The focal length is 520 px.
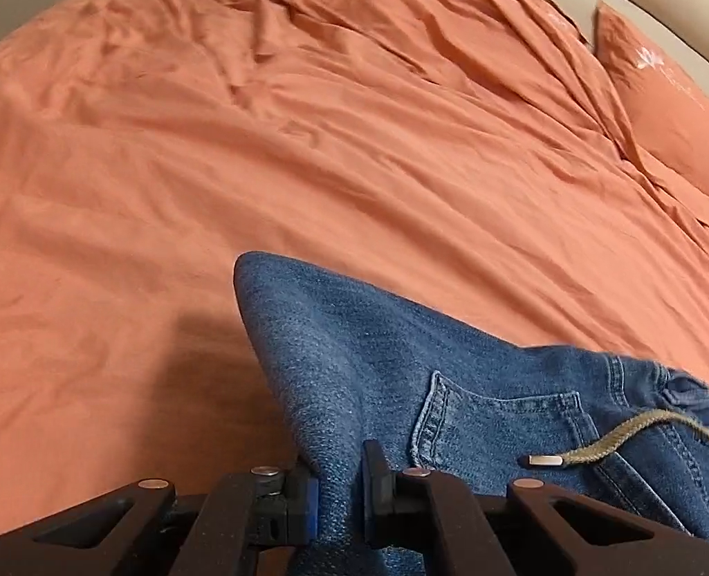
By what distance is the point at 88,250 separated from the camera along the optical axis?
0.289 meters

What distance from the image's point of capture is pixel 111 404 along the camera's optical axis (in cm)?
23.1

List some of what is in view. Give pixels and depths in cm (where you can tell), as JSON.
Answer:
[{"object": "orange bedsheet", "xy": [136, 196], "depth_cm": 33.8}, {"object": "tan drawstring", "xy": [621, 433]}, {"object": "orange pillow", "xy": [676, 99], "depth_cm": 105.6}]

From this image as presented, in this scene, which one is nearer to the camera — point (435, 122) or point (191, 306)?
point (191, 306)

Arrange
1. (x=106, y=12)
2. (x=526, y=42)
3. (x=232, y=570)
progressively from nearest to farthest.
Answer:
1. (x=232, y=570)
2. (x=106, y=12)
3. (x=526, y=42)

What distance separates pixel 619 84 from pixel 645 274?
2.349 feet

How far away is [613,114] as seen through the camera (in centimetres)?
93.0

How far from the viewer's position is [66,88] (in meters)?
0.404

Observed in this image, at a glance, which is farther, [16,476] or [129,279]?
[129,279]

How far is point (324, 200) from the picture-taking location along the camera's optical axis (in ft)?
1.372

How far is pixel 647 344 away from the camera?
486 millimetres

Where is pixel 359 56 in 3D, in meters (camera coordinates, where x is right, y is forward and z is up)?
(0.009, 0.690, 0.334)

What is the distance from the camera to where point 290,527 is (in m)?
0.097

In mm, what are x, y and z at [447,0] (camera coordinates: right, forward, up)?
(171, 829, 529)

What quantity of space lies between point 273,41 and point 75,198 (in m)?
0.422

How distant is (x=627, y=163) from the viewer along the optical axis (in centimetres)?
91.8

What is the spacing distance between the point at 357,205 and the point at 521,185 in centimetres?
29.3

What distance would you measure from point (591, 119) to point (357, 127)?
611 millimetres
